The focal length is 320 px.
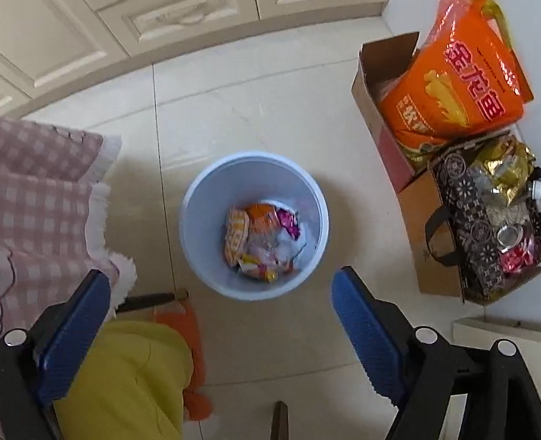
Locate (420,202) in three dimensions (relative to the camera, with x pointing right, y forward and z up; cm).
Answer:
(31.6, 61.6, 3.0)

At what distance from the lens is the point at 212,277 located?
536 mm

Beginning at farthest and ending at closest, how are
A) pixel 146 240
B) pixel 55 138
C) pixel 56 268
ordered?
1. pixel 146 240
2. pixel 55 138
3. pixel 56 268

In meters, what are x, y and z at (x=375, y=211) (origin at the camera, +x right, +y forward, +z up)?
(0.262, 0.770, 0.016)

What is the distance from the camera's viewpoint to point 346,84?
82.8 centimetres

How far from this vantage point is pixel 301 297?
2.463 feet

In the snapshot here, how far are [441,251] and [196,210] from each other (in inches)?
16.67

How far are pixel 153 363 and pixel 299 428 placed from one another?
54.8 cm

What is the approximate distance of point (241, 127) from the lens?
829mm

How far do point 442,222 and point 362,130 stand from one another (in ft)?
1.426

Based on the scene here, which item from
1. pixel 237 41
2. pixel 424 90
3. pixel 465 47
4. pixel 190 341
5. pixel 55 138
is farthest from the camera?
pixel 237 41

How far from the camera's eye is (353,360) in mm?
715

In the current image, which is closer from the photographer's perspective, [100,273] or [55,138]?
[100,273]

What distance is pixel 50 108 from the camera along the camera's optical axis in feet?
2.938

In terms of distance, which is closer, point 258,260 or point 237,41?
point 258,260

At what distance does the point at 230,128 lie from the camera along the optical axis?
2.725ft

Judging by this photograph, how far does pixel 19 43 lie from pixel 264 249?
0.867 metres

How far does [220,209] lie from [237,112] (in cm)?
32.2

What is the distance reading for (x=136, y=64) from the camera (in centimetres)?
84.9

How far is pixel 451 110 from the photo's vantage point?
53.9 cm

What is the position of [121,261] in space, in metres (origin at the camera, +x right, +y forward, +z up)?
(-0.168, 0.333, -0.050)

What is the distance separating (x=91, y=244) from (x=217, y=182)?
28.4cm

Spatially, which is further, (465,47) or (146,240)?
(146,240)
